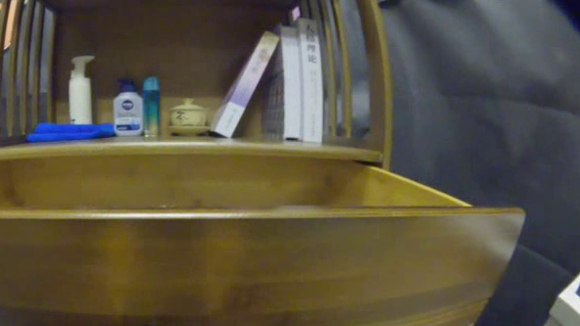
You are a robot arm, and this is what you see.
<question>The white pump bottle near (80,90): how much farther than the countertop near (169,151) (centimetres)? Return JSON.</question>
<answer>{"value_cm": 18.6}</answer>
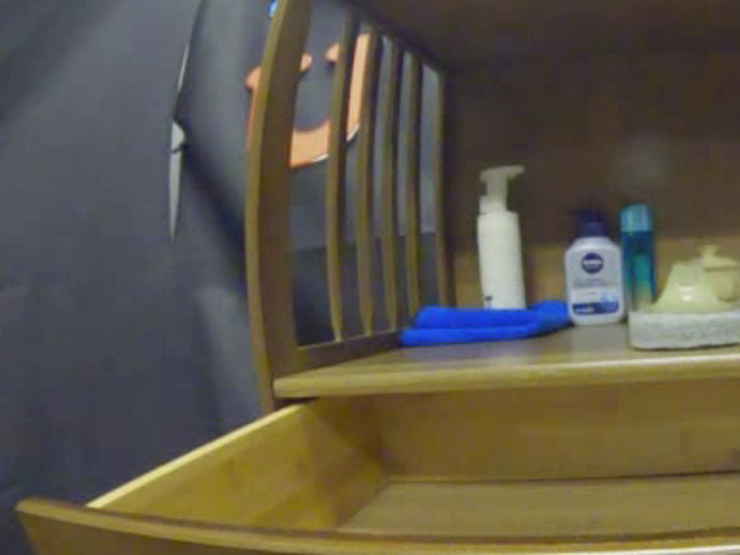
<question>The spot at pixel (590,151): how much farther than the spot at pixel (607,367) (centimetres)? Return JSON.</question>
<answer>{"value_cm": 34.9}</answer>
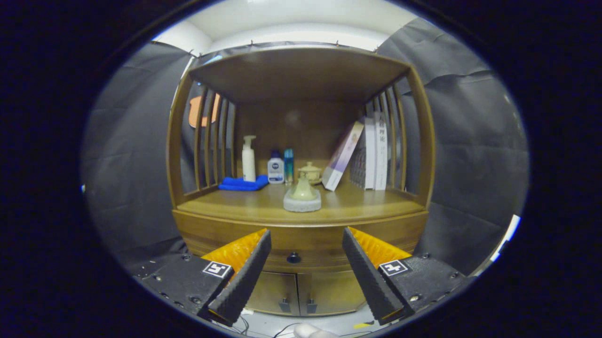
<question>The dark blue cap near (275,154): how much farther than the pale green lidded pot near (303,190) (centimetres)? Return JSON.</question>
<answer>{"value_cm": 25.5}</answer>
